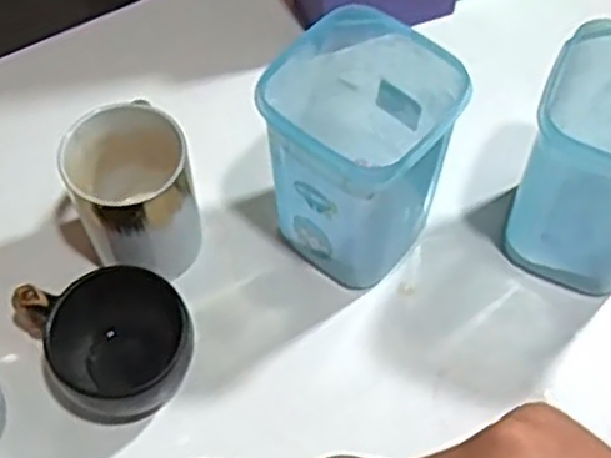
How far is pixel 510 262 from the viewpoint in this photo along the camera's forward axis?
0.573m

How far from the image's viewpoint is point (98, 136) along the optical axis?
1.695ft

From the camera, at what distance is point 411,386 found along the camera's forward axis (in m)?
0.535

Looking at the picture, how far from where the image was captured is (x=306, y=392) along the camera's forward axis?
531 millimetres

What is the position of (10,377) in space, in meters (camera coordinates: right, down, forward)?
(-0.179, 0.090, 0.537)

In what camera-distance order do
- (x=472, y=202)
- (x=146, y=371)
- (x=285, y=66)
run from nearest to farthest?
1. (x=285, y=66)
2. (x=146, y=371)
3. (x=472, y=202)

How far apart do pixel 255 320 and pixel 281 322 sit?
0.017m

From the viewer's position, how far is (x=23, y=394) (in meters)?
0.534

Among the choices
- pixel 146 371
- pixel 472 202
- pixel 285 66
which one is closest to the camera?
pixel 285 66

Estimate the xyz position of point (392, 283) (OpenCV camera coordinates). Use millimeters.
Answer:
(57, 36, 563)

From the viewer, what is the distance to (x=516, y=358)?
54.8 cm

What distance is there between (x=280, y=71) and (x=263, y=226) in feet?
0.454

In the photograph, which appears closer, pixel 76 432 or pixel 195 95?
pixel 76 432

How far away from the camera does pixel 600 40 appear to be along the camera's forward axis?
50.0 centimetres

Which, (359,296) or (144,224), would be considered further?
(359,296)

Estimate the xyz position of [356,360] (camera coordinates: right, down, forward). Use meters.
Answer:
(0.032, 0.082, 0.540)

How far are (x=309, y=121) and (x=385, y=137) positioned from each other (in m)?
0.053

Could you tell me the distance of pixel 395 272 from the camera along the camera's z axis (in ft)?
1.857

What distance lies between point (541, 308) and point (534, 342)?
2.3 cm

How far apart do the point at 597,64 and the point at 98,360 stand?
1.148ft

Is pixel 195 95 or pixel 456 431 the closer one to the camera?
pixel 456 431

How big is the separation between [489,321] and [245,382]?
0.526 feet

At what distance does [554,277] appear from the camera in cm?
55.8
